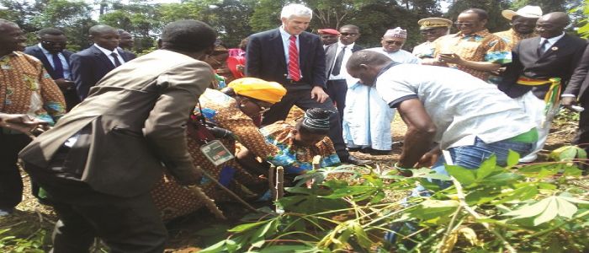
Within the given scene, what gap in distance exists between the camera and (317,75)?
4.25 m

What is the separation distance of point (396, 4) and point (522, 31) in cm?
2308

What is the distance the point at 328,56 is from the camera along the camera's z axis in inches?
221

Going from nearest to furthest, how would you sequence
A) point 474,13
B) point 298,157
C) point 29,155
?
point 29,155
point 298,157
point 474,13

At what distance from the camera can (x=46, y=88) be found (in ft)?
9.61

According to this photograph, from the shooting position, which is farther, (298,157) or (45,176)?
(298,157)

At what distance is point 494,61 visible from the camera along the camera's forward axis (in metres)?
3.90

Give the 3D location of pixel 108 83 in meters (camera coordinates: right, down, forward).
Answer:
(-0.72, -0.17, 1.72)

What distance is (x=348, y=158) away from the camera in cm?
436

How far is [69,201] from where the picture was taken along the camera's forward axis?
5.46 ft

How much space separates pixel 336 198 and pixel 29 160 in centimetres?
130

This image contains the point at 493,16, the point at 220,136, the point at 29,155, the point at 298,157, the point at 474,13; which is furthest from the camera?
the point at 493,16

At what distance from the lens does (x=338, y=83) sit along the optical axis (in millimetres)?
5469

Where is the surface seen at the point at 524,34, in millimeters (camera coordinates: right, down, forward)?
(2251, -893, 4355)

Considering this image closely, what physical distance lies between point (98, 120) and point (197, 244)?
3.71ft

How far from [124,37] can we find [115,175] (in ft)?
15.3

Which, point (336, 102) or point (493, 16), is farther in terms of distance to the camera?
point (493, 16)

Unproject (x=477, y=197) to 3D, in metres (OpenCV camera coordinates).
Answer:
(0.66, 0.26, 1.60)

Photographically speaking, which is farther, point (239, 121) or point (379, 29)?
point (379, 29)

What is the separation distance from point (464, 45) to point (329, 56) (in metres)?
1.92

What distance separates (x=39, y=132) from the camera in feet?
8.26

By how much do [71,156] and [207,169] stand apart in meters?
1.12

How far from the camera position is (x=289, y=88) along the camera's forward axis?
408 cm
